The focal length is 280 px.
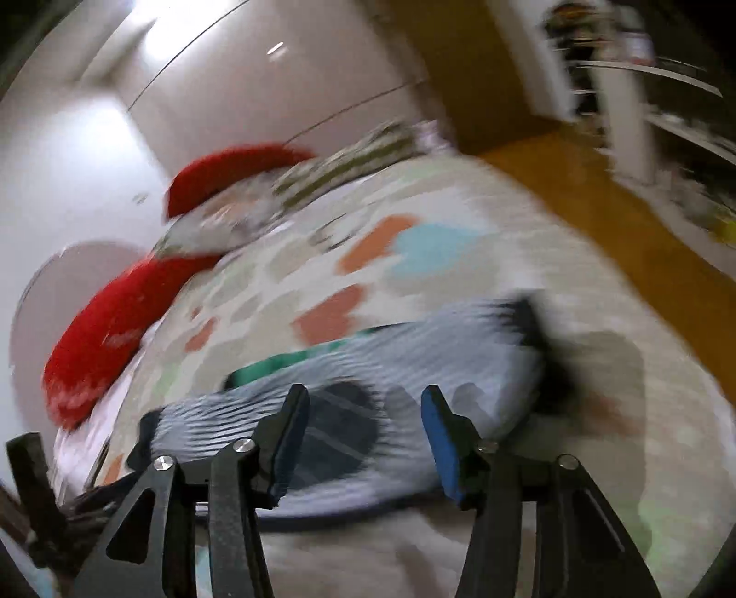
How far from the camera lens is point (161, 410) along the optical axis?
0.267 meters

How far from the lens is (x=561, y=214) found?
3.414ft

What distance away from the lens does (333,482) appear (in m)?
0.145

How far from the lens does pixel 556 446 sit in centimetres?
11.5

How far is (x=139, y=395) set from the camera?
433 mm

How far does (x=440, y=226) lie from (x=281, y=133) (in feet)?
6.875

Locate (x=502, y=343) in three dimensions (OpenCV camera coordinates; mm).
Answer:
(81, 16, 151)

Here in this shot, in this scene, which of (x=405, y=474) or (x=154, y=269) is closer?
(x=405, y=474)

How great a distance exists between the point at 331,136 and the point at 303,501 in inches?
88.03

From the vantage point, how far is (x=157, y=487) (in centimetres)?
4.9

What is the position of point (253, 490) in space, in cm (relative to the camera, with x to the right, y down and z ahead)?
(-3.0, 4.7, 6.2)

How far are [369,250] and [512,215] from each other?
0.598 ft

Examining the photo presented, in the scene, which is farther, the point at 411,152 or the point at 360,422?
the point at 411,152

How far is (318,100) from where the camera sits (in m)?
1.611

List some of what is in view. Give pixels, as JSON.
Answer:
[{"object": "wooden floor", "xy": [620, 221]}]

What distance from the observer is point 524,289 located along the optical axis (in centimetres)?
19.9

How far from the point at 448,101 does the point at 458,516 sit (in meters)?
2.881
